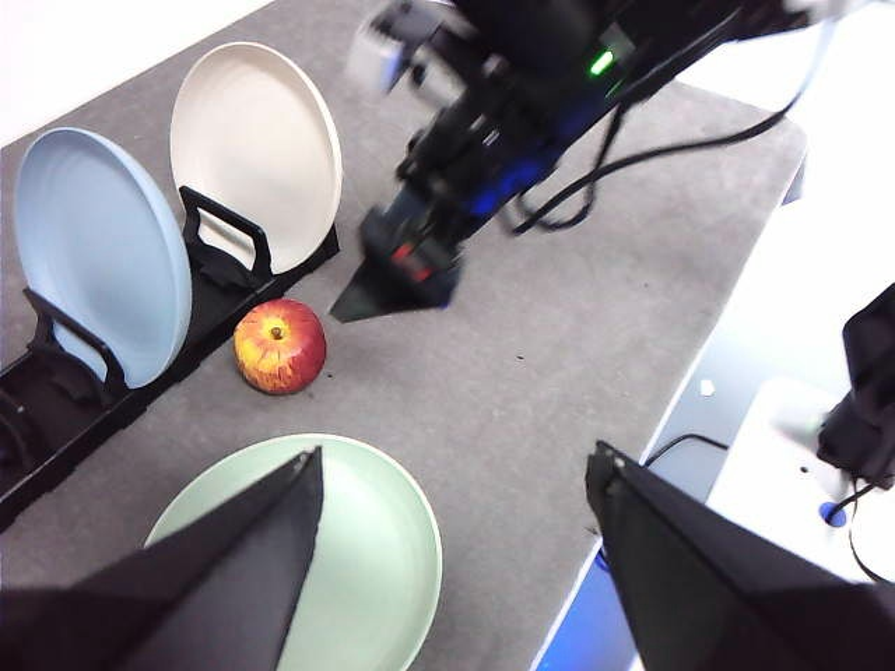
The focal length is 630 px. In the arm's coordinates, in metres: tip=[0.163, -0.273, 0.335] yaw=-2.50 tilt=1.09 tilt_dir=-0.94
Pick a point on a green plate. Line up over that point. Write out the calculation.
Green plate: at (368, 601)
Going straight down, the gripper lands: below the picture
Error right in the picture: about -0.060 m
Error up in the picture: about 0.085 m
Picture right, in the arm's axes = (cos(yaw), sin(yaw)) = (cos(-2.50), sin(-2.50)) = (-0.801, -0.598)
Picture up, in the arm's axes = (-sin(yaw), cos(yaw)) = (0.598, -0.801)
Move = error right * picture right + error up * picture up = -0.060 * (-0.801, -0.598) + 0.085 * (0.598, -0.801) = (0.099, -0.032) m
Goal = tip + move = (0.163, -0.273) + (0.099, -0.032) = (0.262, -0.305) m
Length of the move = sqrt(0.099^2 + (-0.032)^2) = 0.104 m
Lined up to begin with (within 0.02 m)? 0.104 >= 0.02, so no
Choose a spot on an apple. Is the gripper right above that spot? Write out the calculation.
Apple: at (277, 338)
Going straight down, the gripper lands: below the picture
Error right in the picture: about -0.140 m
Error up in the picture: about 0.263 m
Picture right, in the arm's axes = (cos(yaw), sin(yaw)) = (cos(-2.50), sin(-2.50)) = (-0.801, -0.598)
Picture up, in the arm's axes = (-sin(yaw), cos(yaw)) = (0.598, -0.801)
Move = error right * picture right + error up * picture up = -0.140 * (-0.801, -0.598) + 0.263 * (0.598, -0.801) = (0.269, -0.127) m
Goal = tip + move = (0.163, -0.273) + (0.269, -0.127) = (0.432, -0.400) m
Length of the move = sqrt(0.269^2 + (-0.127)^2) = 0.297 m
Lined up (within 0.02 m)? 0.297 >= 0.02, so no
